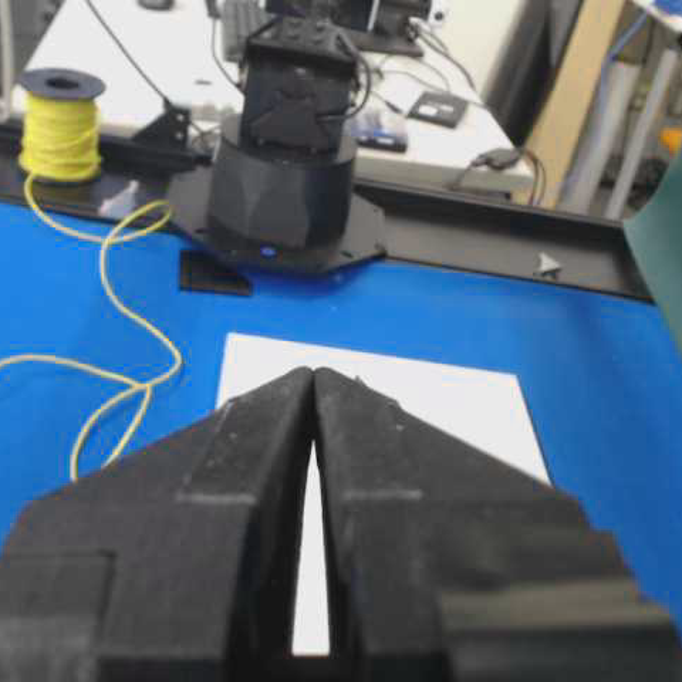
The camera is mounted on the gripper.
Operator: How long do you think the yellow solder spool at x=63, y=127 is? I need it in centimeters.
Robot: about 10.2 cm
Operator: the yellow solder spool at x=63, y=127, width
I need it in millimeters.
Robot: about 64 mm
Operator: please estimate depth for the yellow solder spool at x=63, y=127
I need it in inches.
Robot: about 31.0 in
